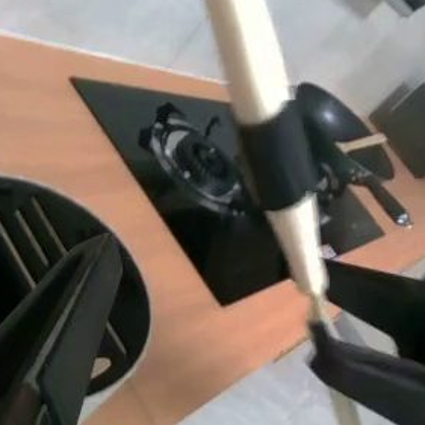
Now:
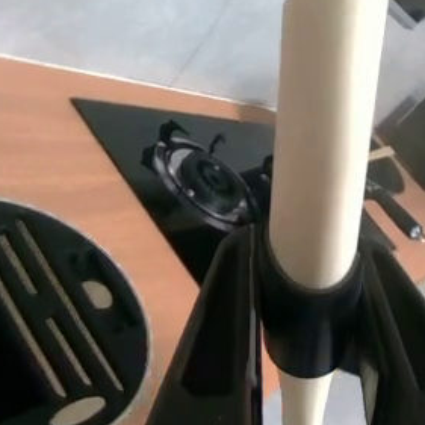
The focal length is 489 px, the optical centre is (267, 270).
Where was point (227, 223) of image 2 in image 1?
[222, 204]
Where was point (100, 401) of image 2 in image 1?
[107, 361]
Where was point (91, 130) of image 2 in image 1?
[90, 110]
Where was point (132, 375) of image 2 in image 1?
[133, 341]
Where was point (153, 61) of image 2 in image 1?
[152, 42]
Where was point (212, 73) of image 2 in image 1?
[209, 55]
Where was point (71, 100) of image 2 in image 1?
[71, 79]
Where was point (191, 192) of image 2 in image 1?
[187, 174]
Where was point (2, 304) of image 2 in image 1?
[21, 274]
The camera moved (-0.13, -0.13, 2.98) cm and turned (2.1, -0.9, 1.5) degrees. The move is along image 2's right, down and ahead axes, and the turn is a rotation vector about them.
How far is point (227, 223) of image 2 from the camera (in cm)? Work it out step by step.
Same point in image 1: (222, 204)
Lens distortion: small
With the camera's turn undone = (222, 204) rotated by (-2.1, 0.9, -1.5) degrees = (228, 223)
Disparity in x = 228 - 227 = 1 px, too small to triangulate
Depth by eye ≈ 76.0 cm
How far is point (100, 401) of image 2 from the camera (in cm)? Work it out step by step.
Same point in image 1: (107, 361)
Lens distortion: small
With the camera's turn undone = (107, 361) rotated by (-2.1, 0.9, -1.5) degrees = (117, 383)
Disparity in y = 383 - 401 = -18 px
Pixels from centre = 383 - 270 = 113 px
Depth = (focal length × move down - pixels from centre × move ahead) / disparity = (489 × (-0.13) - 113 × 2.98) / (-18) = (-63.57 - 336.74) / (-18) = -400.31 / (-18) = 22.2 cm
